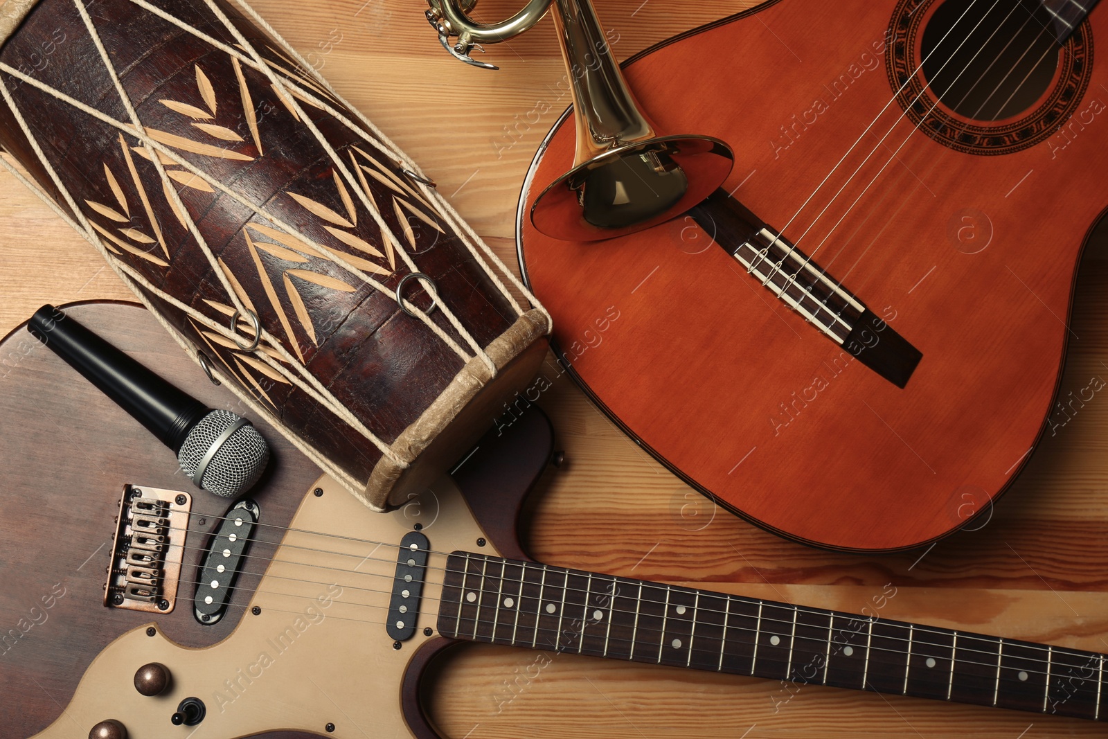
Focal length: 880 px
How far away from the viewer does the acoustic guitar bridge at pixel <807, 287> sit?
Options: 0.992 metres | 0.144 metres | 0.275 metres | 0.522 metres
0.522 metres

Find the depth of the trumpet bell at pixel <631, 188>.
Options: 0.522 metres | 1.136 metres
0.522 metres

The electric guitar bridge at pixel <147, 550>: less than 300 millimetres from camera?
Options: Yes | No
No

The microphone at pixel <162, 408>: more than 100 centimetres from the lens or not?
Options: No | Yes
No

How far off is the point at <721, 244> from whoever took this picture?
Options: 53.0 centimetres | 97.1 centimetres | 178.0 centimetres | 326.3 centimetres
53.0 centimetres

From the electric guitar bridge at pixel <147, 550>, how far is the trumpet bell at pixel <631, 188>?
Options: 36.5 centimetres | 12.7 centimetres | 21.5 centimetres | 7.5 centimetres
36.5 centimetres

